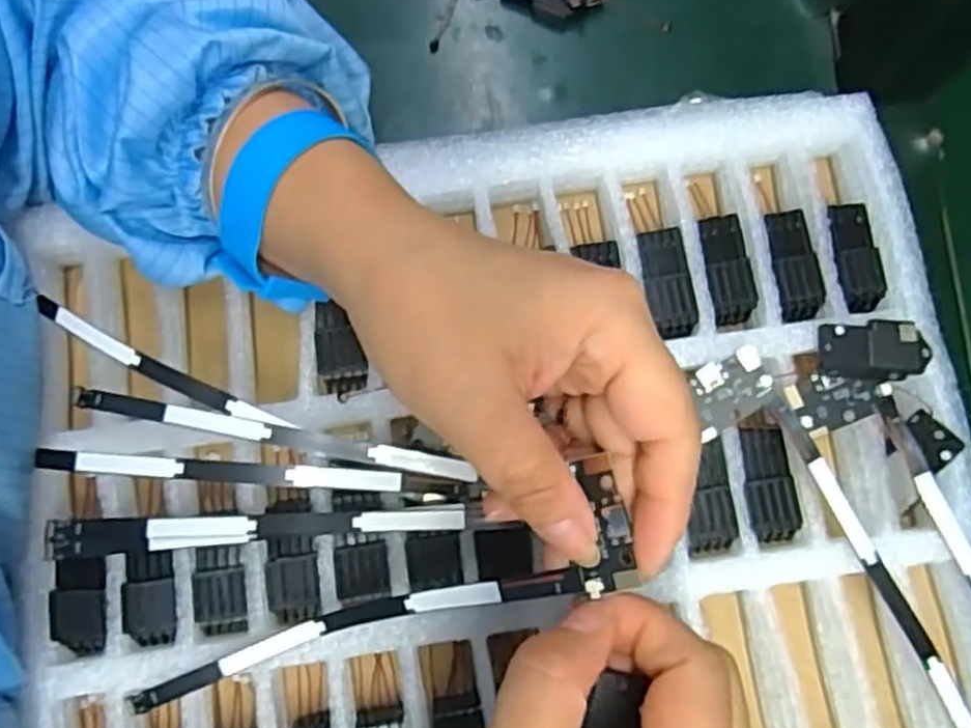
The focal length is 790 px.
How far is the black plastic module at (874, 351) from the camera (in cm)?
28.8
